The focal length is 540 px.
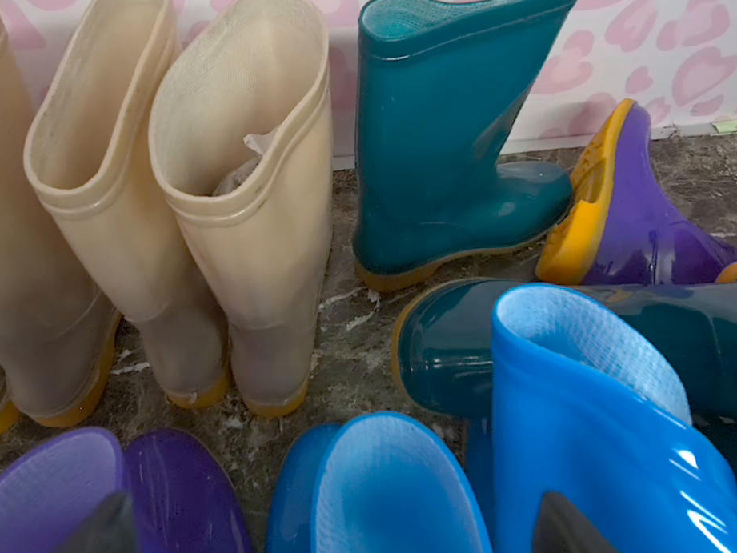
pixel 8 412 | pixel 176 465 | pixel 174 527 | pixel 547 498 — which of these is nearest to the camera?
pixel 547 498

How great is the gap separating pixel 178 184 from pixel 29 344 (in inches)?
6.98

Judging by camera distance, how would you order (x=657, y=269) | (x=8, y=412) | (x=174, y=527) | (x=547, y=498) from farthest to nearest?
1. (x=657, y=269)
2. (x=8, y=412)
3. (x=174, y=527)
4. (x=547, y=498)

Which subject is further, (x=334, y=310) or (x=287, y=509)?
(x=334, y=310)

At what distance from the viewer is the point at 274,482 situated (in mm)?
420

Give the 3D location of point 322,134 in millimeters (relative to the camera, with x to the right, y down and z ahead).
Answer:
(-25, -69, 271)

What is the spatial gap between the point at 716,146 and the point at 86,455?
2.389 ft

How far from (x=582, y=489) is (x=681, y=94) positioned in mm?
643

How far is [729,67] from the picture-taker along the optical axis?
2.102ft

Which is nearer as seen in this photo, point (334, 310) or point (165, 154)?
point (165, 154)

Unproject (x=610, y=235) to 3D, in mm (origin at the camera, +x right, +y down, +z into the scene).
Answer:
(210, -36, 485)

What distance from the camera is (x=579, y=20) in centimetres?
55.4

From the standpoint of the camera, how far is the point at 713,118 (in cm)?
70.2

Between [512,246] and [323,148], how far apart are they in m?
0.306

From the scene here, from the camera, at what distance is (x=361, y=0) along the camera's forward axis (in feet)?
1.611

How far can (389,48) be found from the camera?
0.931 feet

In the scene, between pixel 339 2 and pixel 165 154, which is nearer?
pixel 165 154

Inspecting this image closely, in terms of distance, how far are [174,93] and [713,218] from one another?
571mm

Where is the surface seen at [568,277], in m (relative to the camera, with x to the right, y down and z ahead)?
(0.171, -0.002, 0.480)

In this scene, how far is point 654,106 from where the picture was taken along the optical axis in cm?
66.9

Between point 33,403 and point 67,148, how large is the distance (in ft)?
0.761

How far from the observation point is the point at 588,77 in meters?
0.614

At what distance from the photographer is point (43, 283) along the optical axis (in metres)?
0.327
